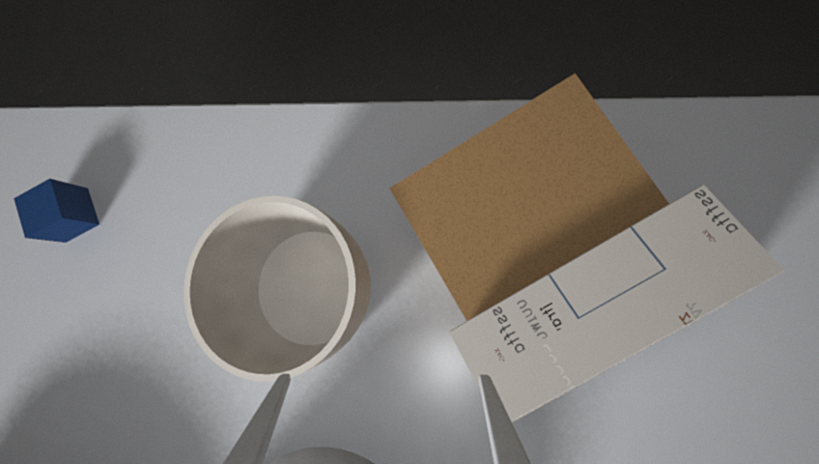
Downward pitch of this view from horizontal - 77 degrees
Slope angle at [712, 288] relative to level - 14 degrees
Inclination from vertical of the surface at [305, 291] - 90 degrees
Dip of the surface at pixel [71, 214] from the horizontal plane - 90 degrees
